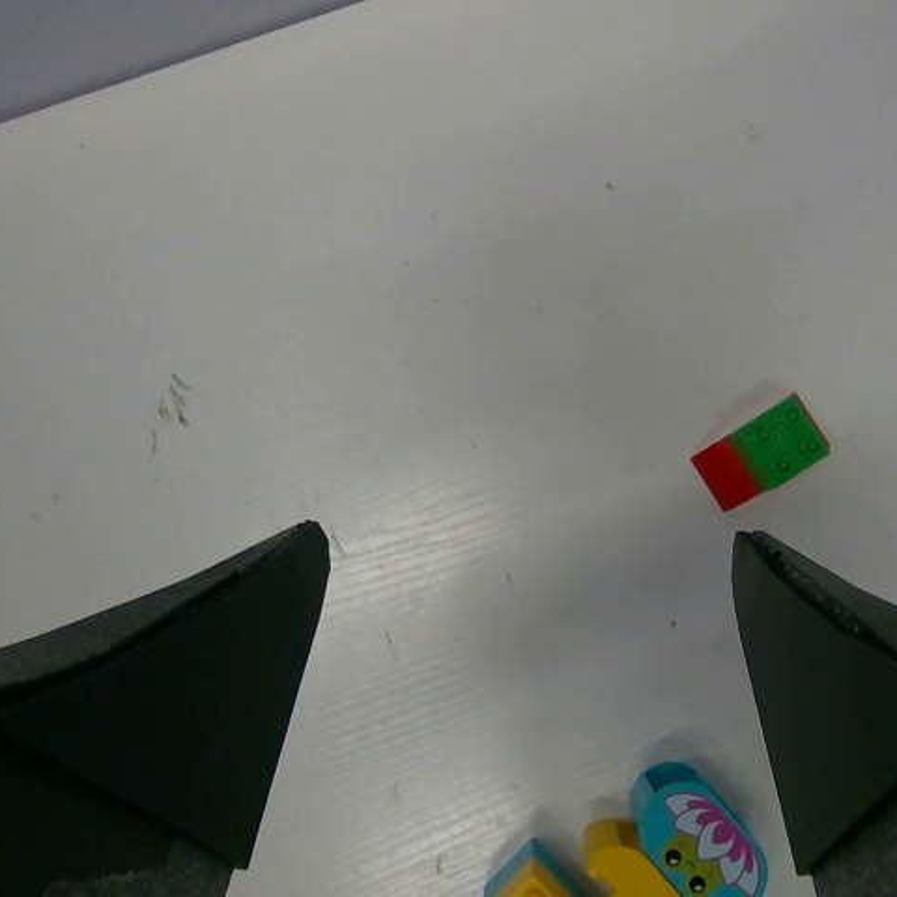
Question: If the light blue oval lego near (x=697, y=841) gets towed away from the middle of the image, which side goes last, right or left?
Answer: left

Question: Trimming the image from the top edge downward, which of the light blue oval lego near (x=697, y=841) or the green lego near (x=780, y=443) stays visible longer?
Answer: the light blue oval lego

